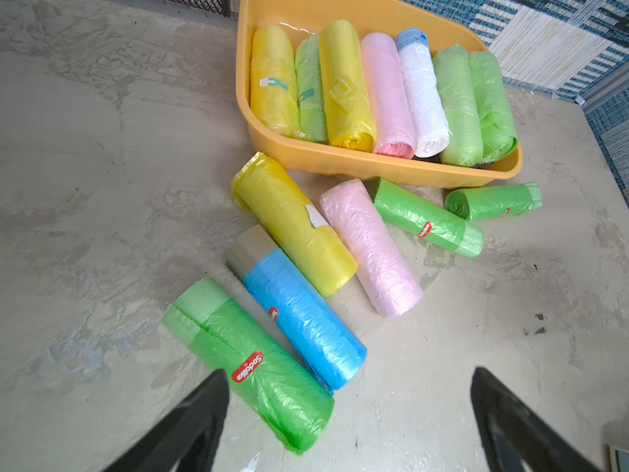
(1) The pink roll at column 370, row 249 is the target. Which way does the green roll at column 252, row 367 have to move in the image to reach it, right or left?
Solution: Right.
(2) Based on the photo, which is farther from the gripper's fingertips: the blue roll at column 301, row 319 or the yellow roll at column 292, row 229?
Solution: The yellow roll.
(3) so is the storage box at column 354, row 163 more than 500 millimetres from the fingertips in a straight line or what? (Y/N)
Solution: N.
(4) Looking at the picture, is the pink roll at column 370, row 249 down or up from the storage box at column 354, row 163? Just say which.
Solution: Down.
